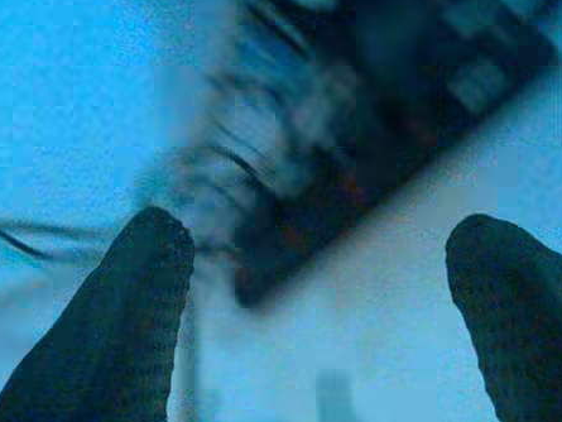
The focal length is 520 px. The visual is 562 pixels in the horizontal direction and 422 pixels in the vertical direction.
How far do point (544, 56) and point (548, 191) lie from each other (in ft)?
0.25

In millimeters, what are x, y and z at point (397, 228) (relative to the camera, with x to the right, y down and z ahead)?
(68, 11, 300)

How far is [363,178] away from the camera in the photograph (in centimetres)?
30.8

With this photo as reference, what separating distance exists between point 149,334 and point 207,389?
12.19 inches

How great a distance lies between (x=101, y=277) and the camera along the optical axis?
0.257ft

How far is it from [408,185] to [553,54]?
0.10 m

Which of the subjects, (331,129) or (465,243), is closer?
(465,243)

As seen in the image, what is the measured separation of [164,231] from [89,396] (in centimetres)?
3.8

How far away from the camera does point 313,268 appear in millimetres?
341

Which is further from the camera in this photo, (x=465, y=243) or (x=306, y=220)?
(x=306, y=220)

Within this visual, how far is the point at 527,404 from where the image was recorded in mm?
76

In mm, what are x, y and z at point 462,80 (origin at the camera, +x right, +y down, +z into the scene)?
(98, -70, 275)

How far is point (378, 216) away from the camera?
1.031ft

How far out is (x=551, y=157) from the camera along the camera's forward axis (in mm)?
240

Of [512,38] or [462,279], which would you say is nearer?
[462,279]

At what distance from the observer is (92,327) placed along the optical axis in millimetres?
67

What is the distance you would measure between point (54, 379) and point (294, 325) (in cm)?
27.5

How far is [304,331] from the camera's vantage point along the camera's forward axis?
12.53 inches

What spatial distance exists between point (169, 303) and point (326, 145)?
0.25 metres

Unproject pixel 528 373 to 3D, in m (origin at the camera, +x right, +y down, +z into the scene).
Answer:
(0.037, 0.024, 0.075)

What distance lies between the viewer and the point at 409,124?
0.948 ft

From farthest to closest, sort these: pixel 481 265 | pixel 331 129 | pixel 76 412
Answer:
pixel 331 129, pixel 481 265, pixel 76 412

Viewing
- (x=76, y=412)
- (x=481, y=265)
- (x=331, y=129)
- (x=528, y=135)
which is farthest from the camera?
(x=331, y=129)
